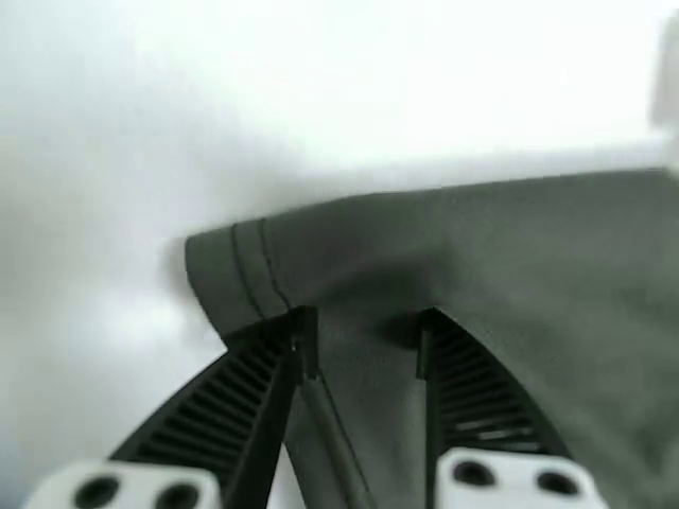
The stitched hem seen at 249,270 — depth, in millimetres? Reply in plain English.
Looking through the camera, the stitched hem seen at 249,270 is about 137 millimetres away.
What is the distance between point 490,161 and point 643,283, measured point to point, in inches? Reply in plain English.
The vector from point 490,161 to point 643,283 has a length of 2.5 inches.
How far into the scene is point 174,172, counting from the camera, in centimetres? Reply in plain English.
Measured from the camera, point 174,172 is 13.0 centimetres away.
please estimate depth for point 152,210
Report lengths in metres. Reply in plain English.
From where the picture was taken, point 152,210 is about 0.135 metres away.
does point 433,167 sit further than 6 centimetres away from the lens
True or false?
True
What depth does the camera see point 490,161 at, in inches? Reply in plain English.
Measured from the camera, point 490,161 is 5.4 inches away.
